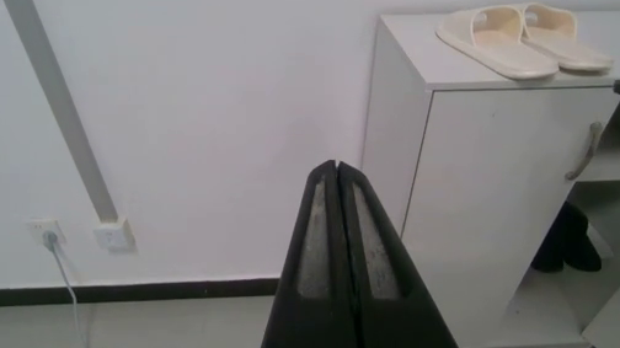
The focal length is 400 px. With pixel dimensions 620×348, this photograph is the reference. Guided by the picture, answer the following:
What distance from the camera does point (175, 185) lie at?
757mm

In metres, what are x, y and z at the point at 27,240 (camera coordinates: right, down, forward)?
(-0.589, 0.138, 0.803)

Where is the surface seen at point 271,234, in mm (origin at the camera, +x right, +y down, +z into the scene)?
(-85, 131, 856)

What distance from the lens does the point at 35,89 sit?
624mm

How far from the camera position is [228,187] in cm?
77.3

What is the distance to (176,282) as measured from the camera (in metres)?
0.913

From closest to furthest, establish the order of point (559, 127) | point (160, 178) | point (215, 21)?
point (559, 127) → point (215, 21) → point (160, 178)

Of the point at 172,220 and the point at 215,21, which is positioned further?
the point at 172,220

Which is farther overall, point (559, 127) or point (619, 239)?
point (619, 239)

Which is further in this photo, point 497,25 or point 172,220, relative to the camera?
point 172,220

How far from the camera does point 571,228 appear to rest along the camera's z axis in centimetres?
73.8

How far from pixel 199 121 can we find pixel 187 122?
0.021 metres

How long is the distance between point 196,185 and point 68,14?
341mm

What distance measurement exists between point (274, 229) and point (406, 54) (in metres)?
0.494

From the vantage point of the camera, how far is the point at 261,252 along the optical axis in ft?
2.907

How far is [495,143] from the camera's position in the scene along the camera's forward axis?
0.463 m

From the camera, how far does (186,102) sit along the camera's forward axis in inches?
26.20

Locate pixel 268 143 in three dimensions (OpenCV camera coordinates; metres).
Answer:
(-0.076, -0.055, 0.725)

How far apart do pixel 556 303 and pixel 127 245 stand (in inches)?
36.38

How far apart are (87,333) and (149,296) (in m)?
0.152

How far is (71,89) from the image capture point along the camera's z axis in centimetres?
63.3

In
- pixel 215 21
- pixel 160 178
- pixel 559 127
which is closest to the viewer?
pixel 559 127

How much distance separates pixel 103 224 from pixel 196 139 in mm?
273
